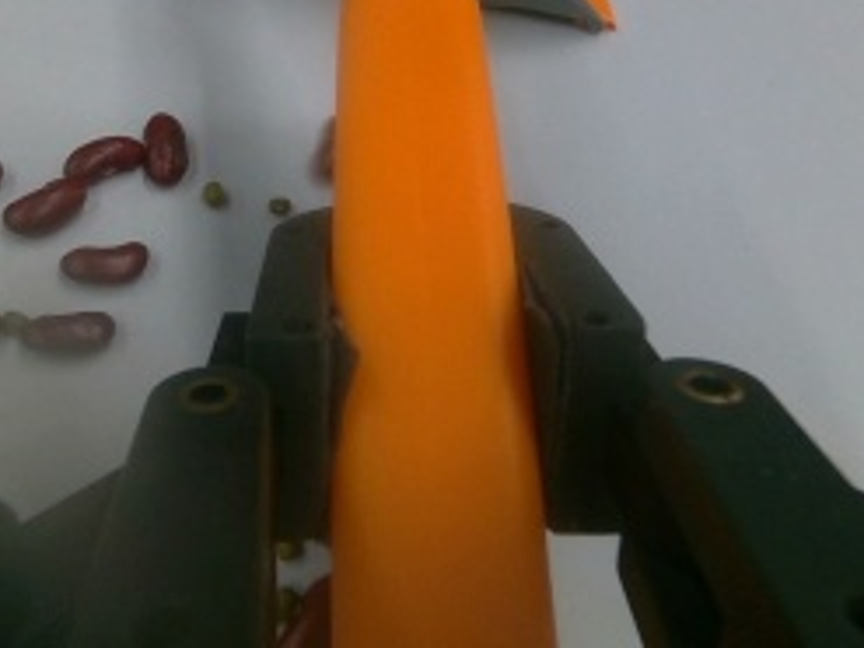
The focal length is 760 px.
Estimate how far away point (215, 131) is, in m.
0.171
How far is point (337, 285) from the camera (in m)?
0.087
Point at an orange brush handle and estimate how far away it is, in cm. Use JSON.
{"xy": [438, 520], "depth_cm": 7.2}
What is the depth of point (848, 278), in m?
0.194
